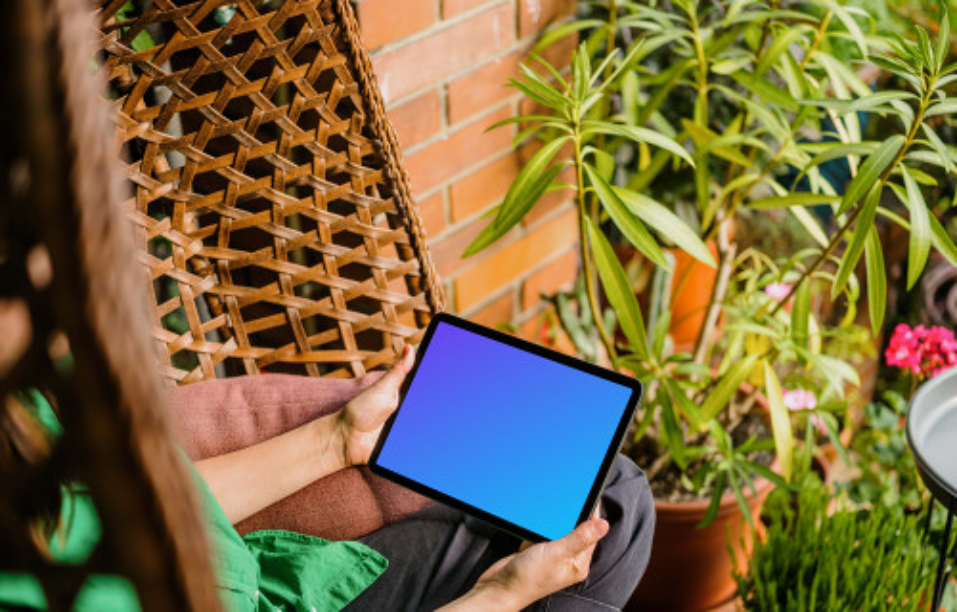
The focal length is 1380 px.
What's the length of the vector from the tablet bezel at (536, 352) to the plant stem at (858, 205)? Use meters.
0.634

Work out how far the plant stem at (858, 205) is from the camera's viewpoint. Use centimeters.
208.0

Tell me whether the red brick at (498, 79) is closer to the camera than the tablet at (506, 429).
no

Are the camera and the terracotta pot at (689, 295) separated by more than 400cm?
no

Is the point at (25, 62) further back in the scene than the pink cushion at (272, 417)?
no

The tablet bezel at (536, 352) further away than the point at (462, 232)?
no

